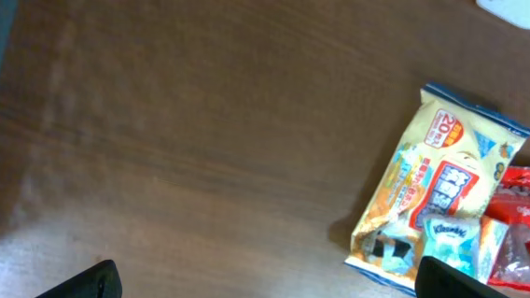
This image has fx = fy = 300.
Prompt: Please estimate the fingertips' distance from the red snack packet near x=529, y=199.
Options: 386 millimeters | 2586 millimeters | 1371 millimeters | 727 millimeters
Response: 386 millimeters

